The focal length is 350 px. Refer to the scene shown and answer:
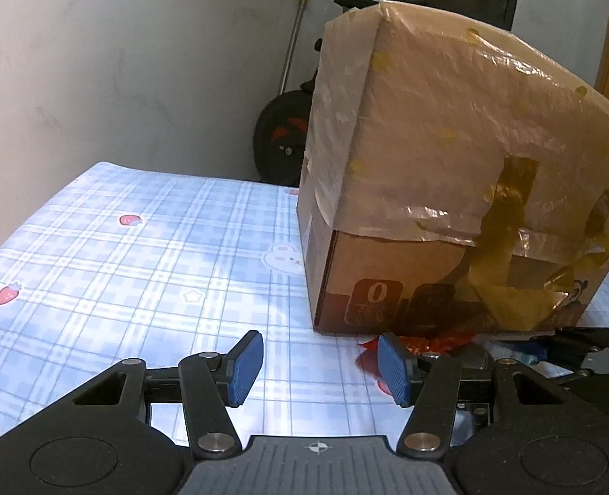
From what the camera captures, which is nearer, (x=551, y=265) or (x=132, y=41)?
(x=551, y=265)

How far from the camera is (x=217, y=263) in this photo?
0.286 meters

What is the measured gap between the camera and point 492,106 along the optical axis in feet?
0.501

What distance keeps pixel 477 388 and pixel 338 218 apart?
0.124 meters

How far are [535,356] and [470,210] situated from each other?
127 mm

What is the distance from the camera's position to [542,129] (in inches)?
6.11

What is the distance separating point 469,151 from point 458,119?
0.020 meters

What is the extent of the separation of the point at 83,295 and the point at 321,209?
0.617 ft

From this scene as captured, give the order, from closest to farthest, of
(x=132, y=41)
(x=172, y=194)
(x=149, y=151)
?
(x=172, y=194) → (x=132, y=41) → (x=149, y=151)

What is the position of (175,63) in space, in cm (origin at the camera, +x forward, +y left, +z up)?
(84.8, 37.4, 52.2)

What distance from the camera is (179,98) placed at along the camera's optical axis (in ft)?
2.990

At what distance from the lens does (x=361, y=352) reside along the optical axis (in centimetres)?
22.4

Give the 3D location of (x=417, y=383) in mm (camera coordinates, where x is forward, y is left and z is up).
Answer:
(91, -32, -39)

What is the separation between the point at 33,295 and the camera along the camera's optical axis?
0.207 metres

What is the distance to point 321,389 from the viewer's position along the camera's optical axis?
0.195 metres

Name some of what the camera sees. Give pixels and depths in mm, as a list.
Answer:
- black wheel (278, 136): 1140 mm
- blue checked tablecloth (115, 267): 258 mm
- white wall panel (91, 70): 659 mm
- taped cardboard box (461, 183): 177 mm

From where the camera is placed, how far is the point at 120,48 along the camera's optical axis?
692 millimetres

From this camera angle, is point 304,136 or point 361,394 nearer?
point 361,394
